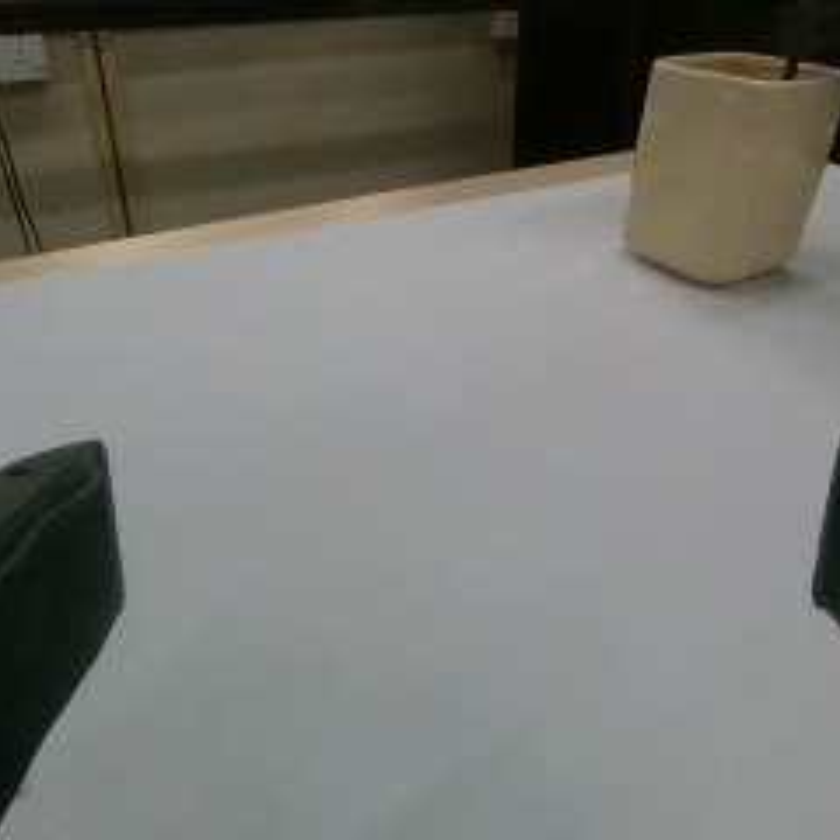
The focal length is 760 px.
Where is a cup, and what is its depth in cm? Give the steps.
Pixel: (740, 124)
Endpoints: (639, 148), (817, 186)
Size in the image = sqrt((817 - 639)^2 + (186 - 148)^2) = 182 px
Actual size: about 9.6 cm
Depth = focal length * actual size / size in the image = 760 * 9.6 / 182 = 40.1 cm
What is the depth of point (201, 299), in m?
0.399
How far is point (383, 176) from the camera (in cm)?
178.5
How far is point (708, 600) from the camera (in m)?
0.233
